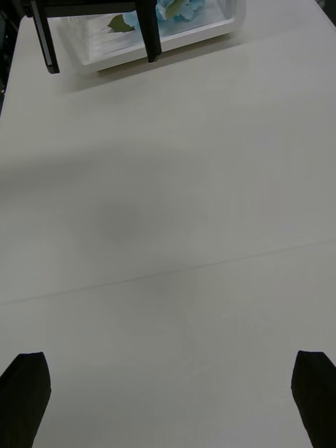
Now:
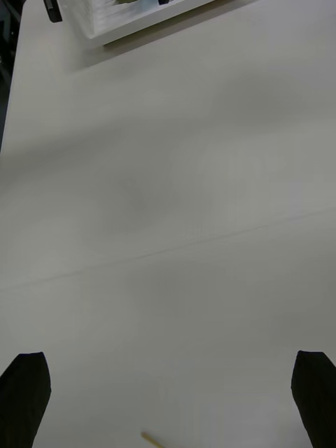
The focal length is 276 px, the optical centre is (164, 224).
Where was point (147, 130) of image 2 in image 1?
[136, 159]
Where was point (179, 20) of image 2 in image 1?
[172, 53]
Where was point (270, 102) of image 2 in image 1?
[252, 141]
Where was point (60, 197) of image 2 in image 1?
[49, 220]
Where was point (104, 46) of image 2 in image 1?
[99, 72]
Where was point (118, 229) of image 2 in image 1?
[104, 256]
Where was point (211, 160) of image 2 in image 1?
[195, 193]
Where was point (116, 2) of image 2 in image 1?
[112, 30]
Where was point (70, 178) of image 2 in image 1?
[59, 201]
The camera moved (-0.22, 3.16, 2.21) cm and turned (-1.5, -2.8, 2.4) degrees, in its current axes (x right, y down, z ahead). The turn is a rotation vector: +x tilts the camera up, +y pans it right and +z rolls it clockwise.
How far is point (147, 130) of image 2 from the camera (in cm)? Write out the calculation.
Same point in image 1: (136, 159)
Lens distortion: small
Corrected for the turn = (136, 159) rotated by (1.5, 2.8, -2.4) degrees = (147, 153)
Shift in y = 153 - 130 = 23 px
Pixels from centre = 153 - 224 = -71 px
Depth = (focal length · move down - pixels from centre · move ahead) / shift = (276 · 3.16 - (-71) · 2.21) / 23 = (872.16 - (-156.91)) / 23 = 1029.07 / 23 = 44.7 cm
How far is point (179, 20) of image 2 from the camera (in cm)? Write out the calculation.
Same point in image 1: (172, 53)
Lens distortion: too large to triangulate
Estimated depth ≈ 56.2 cm
